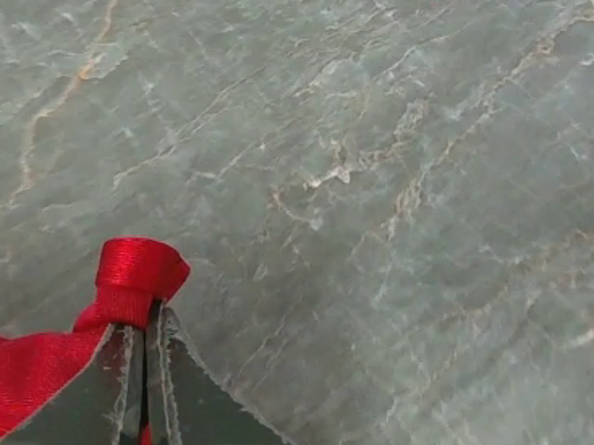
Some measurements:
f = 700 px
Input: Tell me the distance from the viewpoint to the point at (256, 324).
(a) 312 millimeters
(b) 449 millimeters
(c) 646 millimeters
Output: a
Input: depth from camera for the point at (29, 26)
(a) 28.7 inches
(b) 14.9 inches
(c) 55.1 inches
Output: b
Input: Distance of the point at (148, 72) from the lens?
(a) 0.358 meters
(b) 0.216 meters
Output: a
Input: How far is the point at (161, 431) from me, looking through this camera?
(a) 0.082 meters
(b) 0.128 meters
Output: a
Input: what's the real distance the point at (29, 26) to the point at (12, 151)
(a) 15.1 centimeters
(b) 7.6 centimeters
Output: b
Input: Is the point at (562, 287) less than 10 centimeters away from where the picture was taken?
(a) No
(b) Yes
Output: a
